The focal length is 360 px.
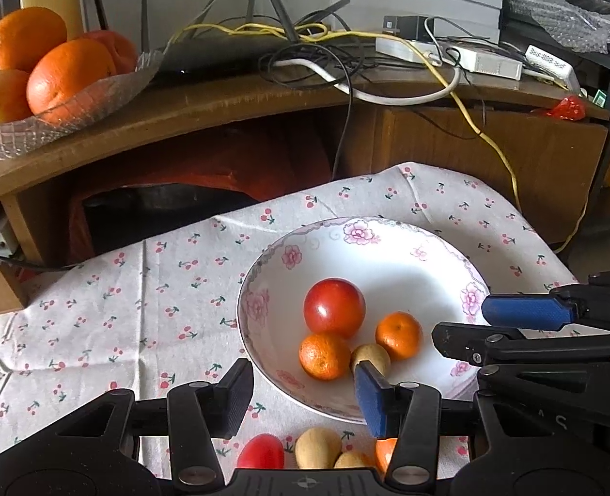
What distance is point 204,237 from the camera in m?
0.350

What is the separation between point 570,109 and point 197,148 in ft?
1.642

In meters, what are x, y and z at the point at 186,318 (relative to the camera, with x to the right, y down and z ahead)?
(-0.096, 0.056, 0.278)

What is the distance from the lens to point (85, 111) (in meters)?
0.243

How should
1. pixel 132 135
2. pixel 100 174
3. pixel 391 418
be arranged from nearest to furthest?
pixel 391 418 → pixel 132 135 → pixel 100 174

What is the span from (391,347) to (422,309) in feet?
0.189

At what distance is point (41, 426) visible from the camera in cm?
19.4

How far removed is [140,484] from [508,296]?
0.186 m

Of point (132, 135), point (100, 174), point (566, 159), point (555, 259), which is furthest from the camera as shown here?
point (566, 159)

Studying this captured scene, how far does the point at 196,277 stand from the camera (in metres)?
0.313

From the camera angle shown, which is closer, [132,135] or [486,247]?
[132,135]

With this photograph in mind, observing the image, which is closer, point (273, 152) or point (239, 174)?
point (239, 174)

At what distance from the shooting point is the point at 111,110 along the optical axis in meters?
0.282

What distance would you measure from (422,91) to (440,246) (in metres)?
0.180

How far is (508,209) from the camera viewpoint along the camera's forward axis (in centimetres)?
36.2

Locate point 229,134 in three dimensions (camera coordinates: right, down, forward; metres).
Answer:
(-0.092, -0.142, 0.428)

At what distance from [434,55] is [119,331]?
500mm

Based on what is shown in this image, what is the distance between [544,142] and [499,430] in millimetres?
498

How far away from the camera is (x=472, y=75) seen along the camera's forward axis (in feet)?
1.400

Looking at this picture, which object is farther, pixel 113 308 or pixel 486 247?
pixel 486 247

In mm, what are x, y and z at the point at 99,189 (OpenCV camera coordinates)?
(-232, -71, 361)

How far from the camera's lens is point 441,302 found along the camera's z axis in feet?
0.874

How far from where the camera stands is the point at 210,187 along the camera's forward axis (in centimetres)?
41.2
